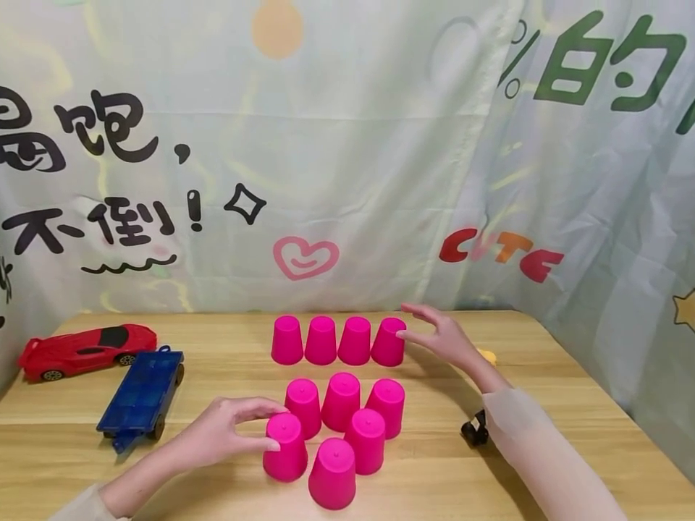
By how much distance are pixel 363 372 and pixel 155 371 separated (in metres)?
0.351

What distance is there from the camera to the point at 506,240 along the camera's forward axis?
71.8cm

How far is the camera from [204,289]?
654mm

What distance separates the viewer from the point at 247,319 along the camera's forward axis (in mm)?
693

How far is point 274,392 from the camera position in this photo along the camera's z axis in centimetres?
55.3

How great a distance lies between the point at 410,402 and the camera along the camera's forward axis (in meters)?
0.561

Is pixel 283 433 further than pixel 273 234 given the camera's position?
No

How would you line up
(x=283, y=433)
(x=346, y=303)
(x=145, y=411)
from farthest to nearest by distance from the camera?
(x=346, y=303)
(x=145, y=411)
(x=283, y=433)

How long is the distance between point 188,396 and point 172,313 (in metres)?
0.235

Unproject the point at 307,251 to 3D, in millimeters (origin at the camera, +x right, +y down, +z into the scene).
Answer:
(-74, -18, 623)

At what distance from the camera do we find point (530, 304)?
0.764 m

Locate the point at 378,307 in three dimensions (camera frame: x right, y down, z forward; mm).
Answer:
(68, 115, 770)

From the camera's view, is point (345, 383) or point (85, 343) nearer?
point (345, 383)

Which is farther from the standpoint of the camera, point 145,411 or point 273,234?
point 273,234

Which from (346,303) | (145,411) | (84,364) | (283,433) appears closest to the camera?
(283,433)

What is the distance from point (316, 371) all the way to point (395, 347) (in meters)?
0.149

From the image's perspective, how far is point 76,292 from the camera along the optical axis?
2.065ft

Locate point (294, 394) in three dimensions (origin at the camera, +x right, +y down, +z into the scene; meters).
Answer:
(-0.073, 0.203, 0.458)

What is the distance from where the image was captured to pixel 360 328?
1.966ft

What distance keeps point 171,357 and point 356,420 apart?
0.330m

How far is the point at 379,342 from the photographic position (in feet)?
2.033

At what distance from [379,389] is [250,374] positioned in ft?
0.763

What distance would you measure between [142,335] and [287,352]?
0.281m
